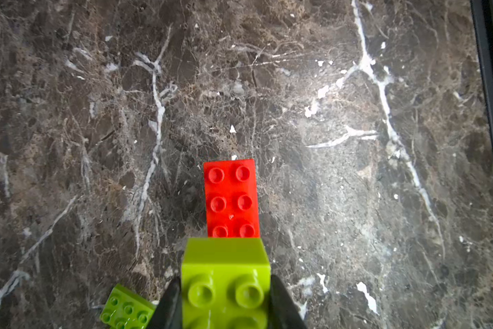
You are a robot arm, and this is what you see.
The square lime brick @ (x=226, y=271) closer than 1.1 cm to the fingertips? No
